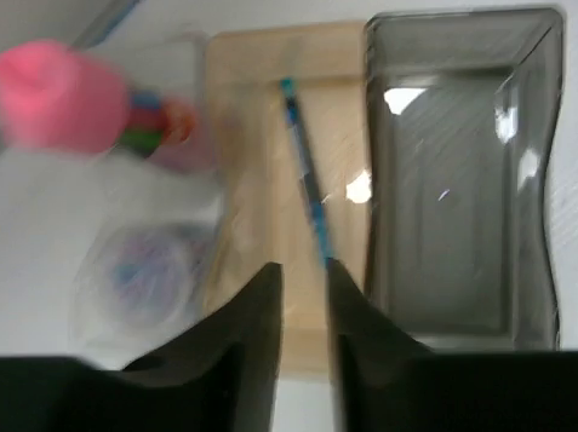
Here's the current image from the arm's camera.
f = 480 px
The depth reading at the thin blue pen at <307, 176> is 29 cm.
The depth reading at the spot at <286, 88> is 29 cm.
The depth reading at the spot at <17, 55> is 19 cm.
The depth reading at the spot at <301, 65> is 27 cm.
